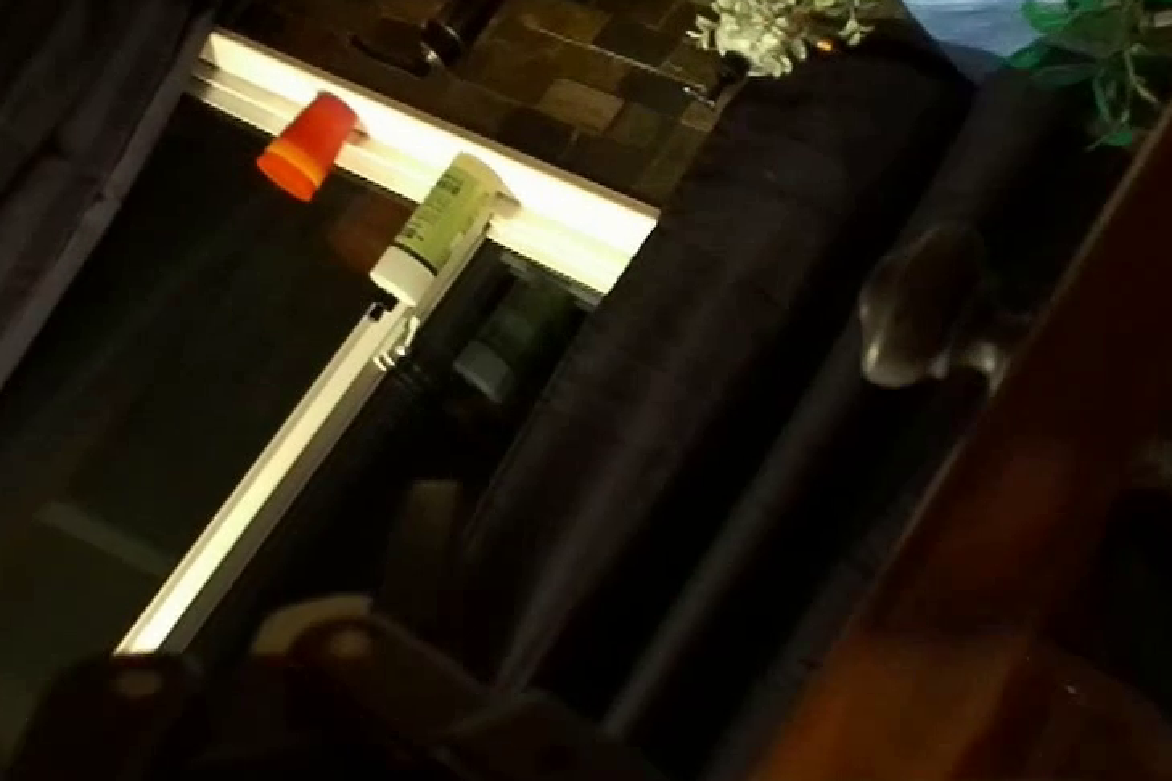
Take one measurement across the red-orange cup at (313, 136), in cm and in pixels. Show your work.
Physical size ~ 13.5 cm
Edge pixels: (278, 188), (340, 99)
Apparent size = sqrt((340 - 278)**2 + (188 - 99)**2) = 108 px
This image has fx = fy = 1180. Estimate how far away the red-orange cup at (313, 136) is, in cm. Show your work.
Distance = focal length * physical size / apparent size = 1180 * 13.5 / 108 = 147.5 cm
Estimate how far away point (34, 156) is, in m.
1.600
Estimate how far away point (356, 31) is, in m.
1.453
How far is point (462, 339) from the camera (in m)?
1.473
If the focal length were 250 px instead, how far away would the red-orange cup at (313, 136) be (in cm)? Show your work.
Distance = focal length * physical size / apparent size = 250 * 13.5 / 108 = 31.2 cm
